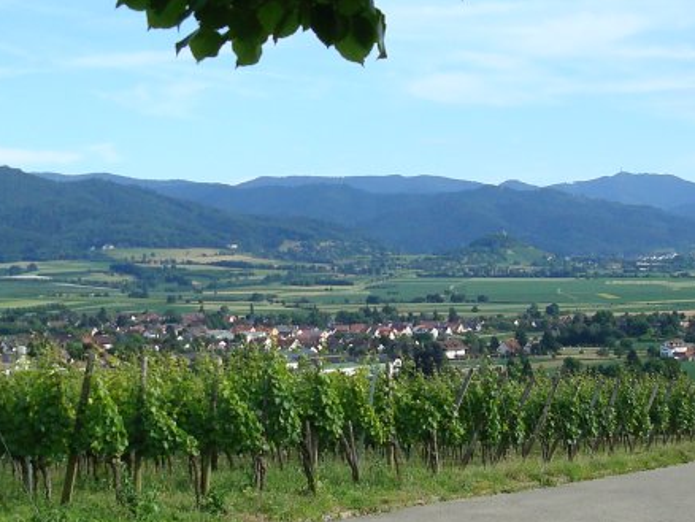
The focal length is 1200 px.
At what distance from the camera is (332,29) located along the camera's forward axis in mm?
3829

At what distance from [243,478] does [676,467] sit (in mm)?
10989

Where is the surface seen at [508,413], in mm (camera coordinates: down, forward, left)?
(3599, 28182, -3793)

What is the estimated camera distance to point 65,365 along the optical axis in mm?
16184

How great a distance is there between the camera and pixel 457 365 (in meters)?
32.6

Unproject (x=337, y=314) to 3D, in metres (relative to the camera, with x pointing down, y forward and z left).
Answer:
(3.07, 67.49, 0.58)

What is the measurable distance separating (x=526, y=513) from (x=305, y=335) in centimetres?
1870

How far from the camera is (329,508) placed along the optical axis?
1399 cm

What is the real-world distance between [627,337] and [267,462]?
52.2 meters

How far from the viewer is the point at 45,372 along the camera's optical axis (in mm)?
15993

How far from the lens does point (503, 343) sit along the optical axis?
194 ft

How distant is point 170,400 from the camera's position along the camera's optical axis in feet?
54.3

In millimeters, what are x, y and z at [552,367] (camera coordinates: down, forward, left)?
(4537, 50895, -8728)

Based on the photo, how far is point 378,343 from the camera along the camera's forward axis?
25.0m

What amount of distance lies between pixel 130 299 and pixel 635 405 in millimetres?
45132

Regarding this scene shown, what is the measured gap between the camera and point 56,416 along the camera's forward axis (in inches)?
602
